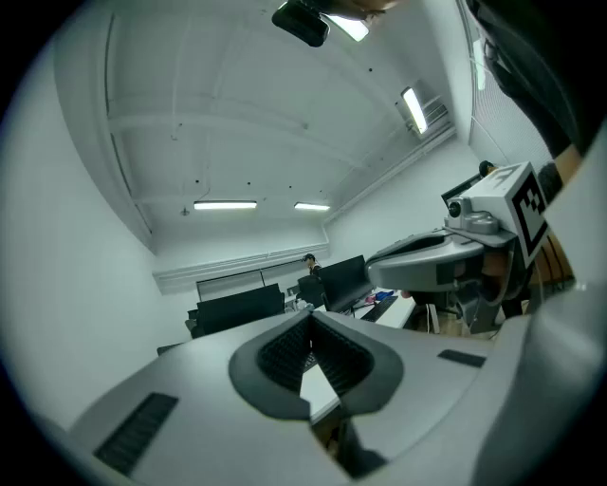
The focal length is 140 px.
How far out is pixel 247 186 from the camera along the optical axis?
2975 mm

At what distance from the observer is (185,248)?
284.2 centimetres

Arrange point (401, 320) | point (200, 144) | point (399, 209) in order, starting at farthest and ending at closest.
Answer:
point (399, 209), point (200, 144), point (401, 320)

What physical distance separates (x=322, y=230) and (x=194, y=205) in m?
4.089

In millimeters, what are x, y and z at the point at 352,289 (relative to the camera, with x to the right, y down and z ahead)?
(411, 414, 1112)

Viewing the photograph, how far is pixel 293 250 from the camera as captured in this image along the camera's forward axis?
4.188 meters

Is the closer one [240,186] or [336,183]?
[240,186]

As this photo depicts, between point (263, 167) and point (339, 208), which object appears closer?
point (263, 167)

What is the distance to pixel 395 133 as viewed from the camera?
8.203 ft

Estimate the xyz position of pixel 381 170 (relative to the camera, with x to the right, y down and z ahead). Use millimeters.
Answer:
(2121, -1857, 3327)

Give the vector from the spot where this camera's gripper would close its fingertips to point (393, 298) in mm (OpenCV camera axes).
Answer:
(750, 446, 919)

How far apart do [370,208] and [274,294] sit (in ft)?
12.178

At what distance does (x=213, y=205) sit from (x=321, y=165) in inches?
98.07

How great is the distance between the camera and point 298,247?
4277 mm

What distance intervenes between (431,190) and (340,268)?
10.724 ft

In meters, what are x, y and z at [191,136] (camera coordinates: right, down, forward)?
(-1.669, -1.542, 1.510)

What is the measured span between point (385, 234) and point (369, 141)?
7.773ft

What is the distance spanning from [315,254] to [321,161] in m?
3.019

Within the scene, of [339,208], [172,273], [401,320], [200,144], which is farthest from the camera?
[339,208]

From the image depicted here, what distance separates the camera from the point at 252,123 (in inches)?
65.25

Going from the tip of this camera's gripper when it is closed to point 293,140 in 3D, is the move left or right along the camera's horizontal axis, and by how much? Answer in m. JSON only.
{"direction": "left", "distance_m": 0.167}

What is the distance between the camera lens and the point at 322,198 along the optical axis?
446.4 centimetres

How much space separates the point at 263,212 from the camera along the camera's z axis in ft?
12.772

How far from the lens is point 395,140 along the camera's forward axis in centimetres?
270.3

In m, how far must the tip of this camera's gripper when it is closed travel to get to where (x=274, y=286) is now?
1.068

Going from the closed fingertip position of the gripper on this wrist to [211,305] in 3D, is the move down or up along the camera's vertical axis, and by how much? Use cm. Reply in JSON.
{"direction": "down", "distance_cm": 38.2}

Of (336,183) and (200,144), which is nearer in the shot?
(200,144)
